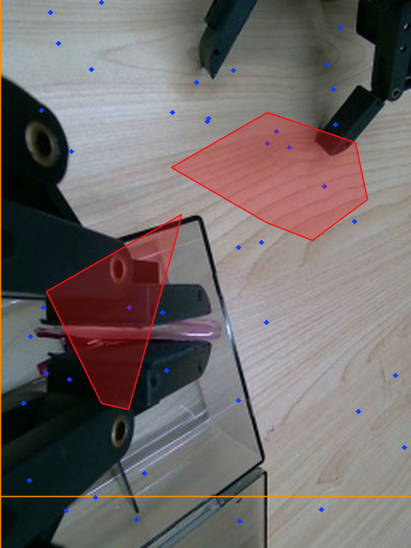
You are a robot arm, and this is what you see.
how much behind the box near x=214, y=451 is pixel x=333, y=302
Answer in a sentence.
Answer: Pixel x=333, y=302 sits deeper in the scene than the box near x=214, y=451, by 2.4in.
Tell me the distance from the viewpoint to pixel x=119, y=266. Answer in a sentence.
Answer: The distance between the camera and pixel x=119, y=266 comes out to 2.8in.
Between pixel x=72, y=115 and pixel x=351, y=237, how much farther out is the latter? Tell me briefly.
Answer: The front-to-back separation from pixel x=72, y=115 back to pixel x=351, y=237 is 4.1in.
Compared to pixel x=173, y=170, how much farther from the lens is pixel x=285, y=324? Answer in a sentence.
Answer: The camera's distance to pixel x=285, y=324 is greater than its distance to pixel x=173, y=170 by 1.7in.
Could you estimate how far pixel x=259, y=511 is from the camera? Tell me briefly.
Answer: Along the camera's viewing axis, pixel x=259, y=511 is 7.8in out.
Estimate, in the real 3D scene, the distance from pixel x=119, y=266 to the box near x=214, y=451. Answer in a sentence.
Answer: The Euclidean distance from pixel x=119, y=266 to the box near x=214, y=451 measures 6.7in.
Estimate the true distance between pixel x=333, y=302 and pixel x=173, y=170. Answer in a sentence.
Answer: The segment joining pixel x=333, y=302 and pixel x=173, y=170 has a length of 5.8in.
